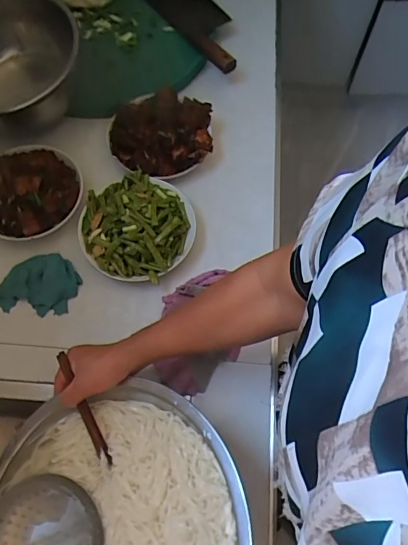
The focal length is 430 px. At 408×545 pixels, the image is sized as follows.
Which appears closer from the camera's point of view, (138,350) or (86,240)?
(138,350)

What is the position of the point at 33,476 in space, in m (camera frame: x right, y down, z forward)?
(-0.211, 0.253, 0.539)

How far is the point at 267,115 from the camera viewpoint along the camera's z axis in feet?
2.721

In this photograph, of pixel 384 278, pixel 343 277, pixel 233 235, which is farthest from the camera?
pixel 233 235

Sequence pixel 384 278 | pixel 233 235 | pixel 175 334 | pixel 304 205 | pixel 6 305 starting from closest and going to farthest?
pixel 384 278 < pixel 175 334 < pixel 6 305 < pixel 233 235 < pixel 304 205

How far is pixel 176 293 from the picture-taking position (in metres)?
0.637

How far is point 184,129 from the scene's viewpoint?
0.711 m

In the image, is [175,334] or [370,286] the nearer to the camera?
[370,286]

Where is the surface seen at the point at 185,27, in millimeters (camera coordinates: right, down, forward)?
(-36, -480, 851)

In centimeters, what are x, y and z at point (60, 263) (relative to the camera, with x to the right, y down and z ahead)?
(-22.1, -1.4, 66.9)

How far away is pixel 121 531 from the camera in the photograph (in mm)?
501

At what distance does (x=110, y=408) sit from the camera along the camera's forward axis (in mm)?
561

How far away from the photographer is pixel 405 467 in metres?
0.202

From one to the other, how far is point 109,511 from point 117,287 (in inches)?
11.61

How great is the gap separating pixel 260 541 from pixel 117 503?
190 millimetres

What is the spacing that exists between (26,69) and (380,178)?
768 mm

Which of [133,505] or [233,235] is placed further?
[233,235]

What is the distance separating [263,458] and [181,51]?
0.698 m

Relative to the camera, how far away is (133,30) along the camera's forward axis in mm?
796

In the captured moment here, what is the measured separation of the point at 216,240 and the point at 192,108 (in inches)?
8.73

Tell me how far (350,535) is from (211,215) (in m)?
0.524

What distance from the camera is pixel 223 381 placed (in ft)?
2.015

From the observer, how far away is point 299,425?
11.52 inches
